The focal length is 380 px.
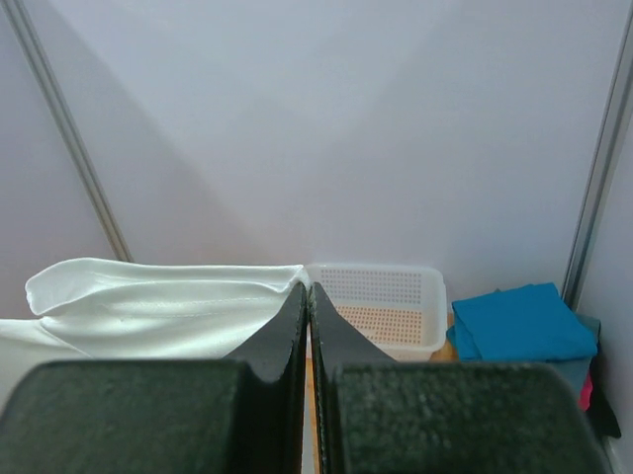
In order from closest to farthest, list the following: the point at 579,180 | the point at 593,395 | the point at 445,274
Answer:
1. the point at 593,395
2. the point at 579,180
3. the point at 445,274

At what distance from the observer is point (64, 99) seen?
0.94m

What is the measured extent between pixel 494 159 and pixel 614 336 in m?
0.38

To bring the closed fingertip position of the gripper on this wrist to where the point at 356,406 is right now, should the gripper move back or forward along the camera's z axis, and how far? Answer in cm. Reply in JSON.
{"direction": "back", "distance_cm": 11.8}

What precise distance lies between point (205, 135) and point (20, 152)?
0.43m

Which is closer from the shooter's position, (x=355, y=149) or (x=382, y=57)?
(x=382, y=57)

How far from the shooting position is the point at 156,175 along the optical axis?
99.2cm

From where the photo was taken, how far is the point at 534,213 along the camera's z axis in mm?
779

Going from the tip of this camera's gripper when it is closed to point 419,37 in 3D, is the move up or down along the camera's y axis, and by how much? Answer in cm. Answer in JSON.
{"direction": "up", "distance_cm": 37.3}

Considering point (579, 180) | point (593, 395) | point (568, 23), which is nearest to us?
point (568, 23)

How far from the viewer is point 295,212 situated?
940 mm

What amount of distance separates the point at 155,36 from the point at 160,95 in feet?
0.41

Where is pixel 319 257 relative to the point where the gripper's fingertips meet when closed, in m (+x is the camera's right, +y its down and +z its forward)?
(0.021, 0.036, 0.841)

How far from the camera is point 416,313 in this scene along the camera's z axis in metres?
0.92

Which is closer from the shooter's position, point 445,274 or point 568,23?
point 568,23

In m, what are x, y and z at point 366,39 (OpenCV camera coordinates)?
(0.100, -0.359, 0.699)

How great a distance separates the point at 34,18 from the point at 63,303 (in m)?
0.96

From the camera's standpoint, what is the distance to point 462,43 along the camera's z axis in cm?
66.1

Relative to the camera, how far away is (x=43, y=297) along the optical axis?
0.649 ft

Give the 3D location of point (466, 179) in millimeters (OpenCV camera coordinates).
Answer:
(316, -115, 783)

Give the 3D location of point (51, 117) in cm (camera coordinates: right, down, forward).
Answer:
(-64.5, -29.4, 93.7)

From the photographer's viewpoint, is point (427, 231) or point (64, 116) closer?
point (427, 231)

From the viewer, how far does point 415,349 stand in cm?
72.8

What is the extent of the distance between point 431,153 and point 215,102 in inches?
18.83

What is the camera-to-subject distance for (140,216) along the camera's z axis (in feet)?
3.56

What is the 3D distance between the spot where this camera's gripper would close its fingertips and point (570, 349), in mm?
673

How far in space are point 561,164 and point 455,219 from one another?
22.2 centimetres
